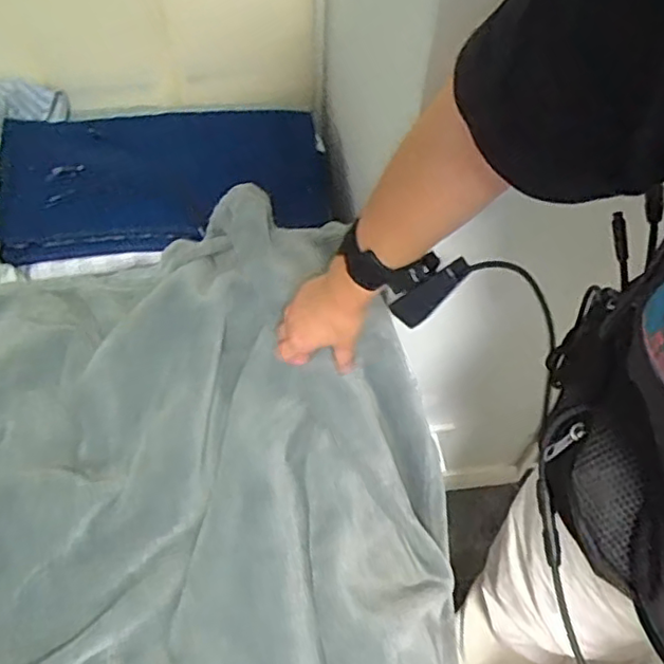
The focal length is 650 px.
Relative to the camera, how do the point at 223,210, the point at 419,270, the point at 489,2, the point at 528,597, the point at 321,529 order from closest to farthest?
1. the point at 489,2
2. the point at 419,270
3. the point at 321,529
4. the point at 528,597
5. the point at 223,210

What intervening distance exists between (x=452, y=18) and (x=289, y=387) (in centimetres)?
41.7

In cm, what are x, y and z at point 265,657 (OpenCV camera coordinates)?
(-6.4, 30.9, 63.0)

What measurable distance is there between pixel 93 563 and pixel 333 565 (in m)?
0.23

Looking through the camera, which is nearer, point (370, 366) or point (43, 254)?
point (370, 366)

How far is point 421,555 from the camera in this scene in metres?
0.68

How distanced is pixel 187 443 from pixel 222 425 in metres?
0.04

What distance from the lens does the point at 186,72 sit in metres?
1.10

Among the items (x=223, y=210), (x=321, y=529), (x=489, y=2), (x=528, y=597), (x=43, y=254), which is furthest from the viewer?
(x=43, y=254)

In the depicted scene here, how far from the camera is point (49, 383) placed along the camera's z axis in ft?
2.37

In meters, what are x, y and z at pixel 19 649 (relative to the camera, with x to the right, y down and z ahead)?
(-0.296, 0.300, 0.612)

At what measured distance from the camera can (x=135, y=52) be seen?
1001 mm

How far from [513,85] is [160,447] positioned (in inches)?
20.47

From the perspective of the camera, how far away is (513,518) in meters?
0.72

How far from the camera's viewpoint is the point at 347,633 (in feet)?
1.94

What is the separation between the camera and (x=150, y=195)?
961 mm

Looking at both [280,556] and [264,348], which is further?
[264,348]

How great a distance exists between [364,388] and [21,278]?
0.55 meters

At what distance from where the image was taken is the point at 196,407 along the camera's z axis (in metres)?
0.71

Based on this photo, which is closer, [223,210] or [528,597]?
[528,597]

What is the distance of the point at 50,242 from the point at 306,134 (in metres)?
0.43

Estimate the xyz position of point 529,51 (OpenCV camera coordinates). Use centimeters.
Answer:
(9.4, -13.4, 30.9)

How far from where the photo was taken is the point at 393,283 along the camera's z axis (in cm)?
53.8
